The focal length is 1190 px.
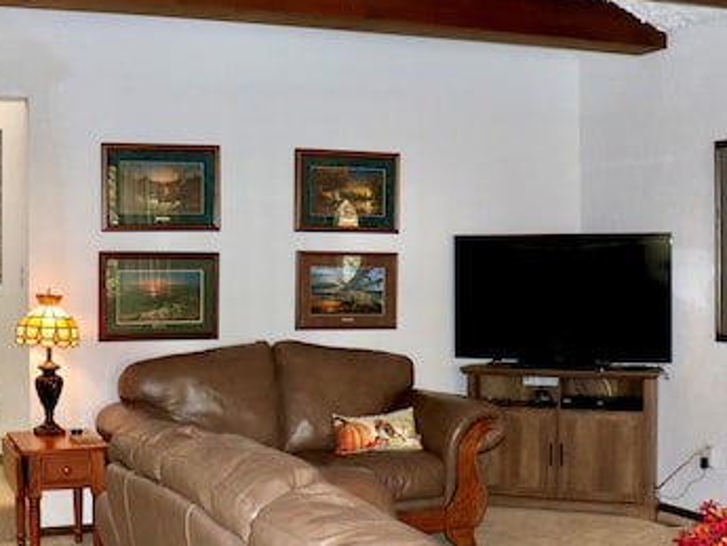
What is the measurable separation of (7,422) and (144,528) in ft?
13.8

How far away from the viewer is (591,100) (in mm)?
7381

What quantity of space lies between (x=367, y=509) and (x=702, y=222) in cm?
474

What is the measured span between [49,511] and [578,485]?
2909 mm

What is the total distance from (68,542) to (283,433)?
121 cm

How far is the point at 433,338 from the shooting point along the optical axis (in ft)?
23.0

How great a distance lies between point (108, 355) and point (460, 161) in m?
2.38

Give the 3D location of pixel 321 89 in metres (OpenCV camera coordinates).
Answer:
(-0.24, -1.03, 6.72)

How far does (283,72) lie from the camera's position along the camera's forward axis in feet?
21.7

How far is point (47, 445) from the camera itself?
547 centimetres

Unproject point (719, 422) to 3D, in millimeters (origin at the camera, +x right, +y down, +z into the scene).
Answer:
(1901, 801, 6377)

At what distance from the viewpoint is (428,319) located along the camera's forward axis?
23.0 ft

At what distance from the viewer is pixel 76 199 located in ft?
20.2

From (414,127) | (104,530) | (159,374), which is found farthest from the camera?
(414,127)

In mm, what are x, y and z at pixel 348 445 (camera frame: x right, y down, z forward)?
(-74, 864, 5898)

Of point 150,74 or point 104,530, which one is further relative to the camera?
point 150,74

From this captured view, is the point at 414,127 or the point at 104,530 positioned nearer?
the point at 104,530

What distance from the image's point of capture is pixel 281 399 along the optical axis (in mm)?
6103

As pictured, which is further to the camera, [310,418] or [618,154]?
[618,154]

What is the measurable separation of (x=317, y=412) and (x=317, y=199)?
128cm

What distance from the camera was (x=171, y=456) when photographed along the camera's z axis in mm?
2896

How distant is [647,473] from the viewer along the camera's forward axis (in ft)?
21.6

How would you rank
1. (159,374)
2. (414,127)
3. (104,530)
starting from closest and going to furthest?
(104,530)
(159,374)
(414,127)
